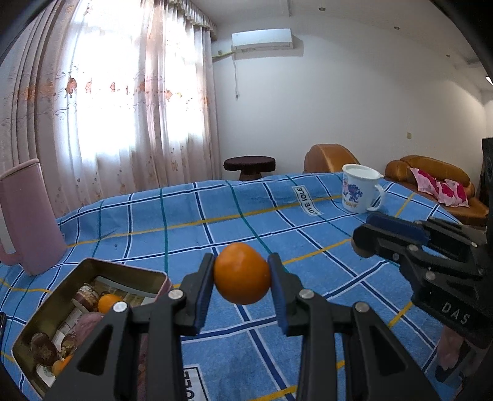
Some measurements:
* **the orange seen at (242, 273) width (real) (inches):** 1.4
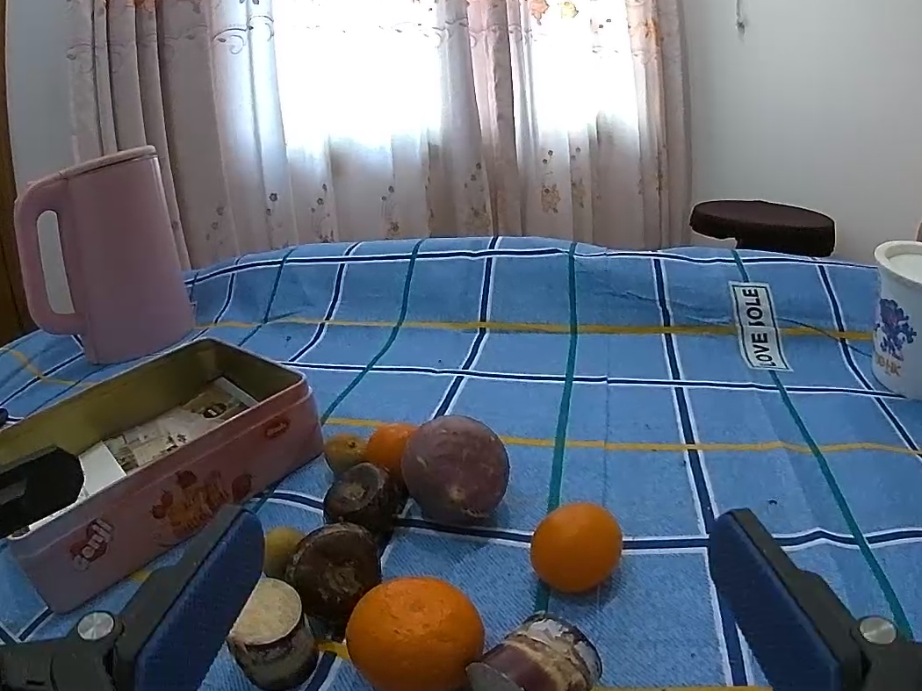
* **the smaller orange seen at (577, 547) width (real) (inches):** 1.5
